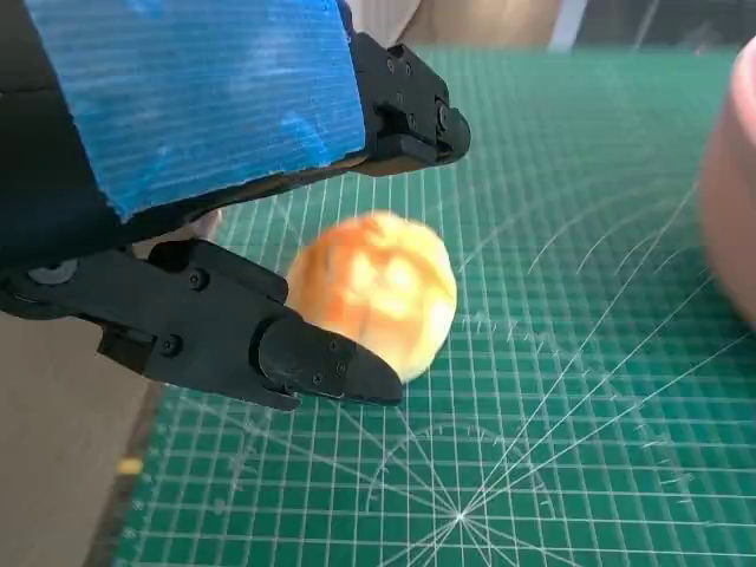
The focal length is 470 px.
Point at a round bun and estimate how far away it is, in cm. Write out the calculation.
Location: (373, 282)
Opposite edges: (315, 240), (450, 326)
Apparent size = sqrt((450 - 315)^2 + (326 - 240)^2) = 160 px
Actual size: about 6.4 cm
Depth = focal length * actual size / apparent size = 470 * 6.4 / 160 = 18.8 cm
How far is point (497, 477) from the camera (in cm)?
17.4
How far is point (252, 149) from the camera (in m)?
0.06
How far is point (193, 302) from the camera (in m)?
0.08
